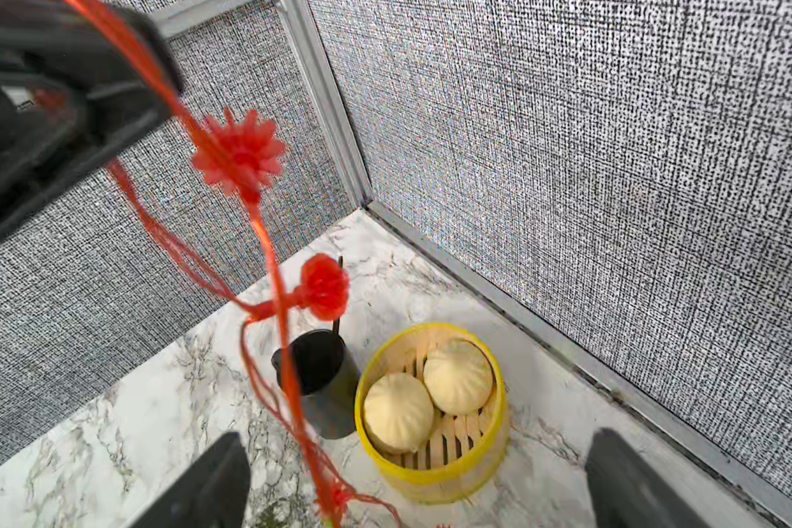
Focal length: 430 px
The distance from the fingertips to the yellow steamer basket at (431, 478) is thirty-six centimetres.
